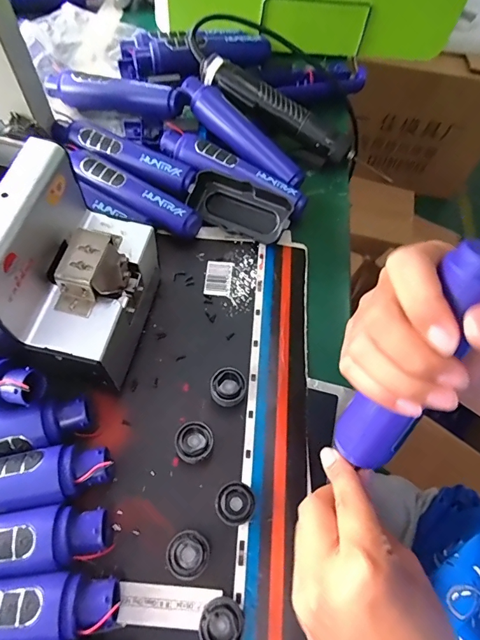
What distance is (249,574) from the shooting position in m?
0.292

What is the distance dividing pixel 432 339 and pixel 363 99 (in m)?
1.271

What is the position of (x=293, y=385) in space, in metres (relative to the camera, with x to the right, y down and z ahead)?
(0.048, 0.058, 0.360)

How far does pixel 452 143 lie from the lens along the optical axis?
1255mm

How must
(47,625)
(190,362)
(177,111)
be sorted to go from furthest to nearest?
(177,111) → (190,362) → (47,625)

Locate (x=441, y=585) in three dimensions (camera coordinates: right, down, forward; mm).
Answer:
(166, 219, 332)

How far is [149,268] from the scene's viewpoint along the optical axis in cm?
36.5

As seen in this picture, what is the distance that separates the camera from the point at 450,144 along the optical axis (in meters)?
1.261

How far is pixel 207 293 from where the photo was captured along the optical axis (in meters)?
0.396

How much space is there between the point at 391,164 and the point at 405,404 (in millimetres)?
1320

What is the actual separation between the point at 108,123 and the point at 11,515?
43.7cm

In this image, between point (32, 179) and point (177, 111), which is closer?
point (32, 179)

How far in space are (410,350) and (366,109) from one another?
4.254 feet

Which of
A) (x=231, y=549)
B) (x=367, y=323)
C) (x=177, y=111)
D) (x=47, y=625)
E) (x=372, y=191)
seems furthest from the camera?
(x=372, y=191)

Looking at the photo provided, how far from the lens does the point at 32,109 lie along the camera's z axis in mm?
413

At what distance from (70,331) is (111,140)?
0.825 ft

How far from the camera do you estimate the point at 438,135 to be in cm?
124.3

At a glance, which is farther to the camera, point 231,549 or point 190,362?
point 190,362

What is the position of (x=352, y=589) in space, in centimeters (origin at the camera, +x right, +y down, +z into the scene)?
(5.4, 12.8, 19.1)

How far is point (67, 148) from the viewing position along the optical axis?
0.436 meters

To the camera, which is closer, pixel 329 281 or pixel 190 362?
pixel 190 362

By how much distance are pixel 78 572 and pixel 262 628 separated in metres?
0.130

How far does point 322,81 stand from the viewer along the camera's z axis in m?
0.523
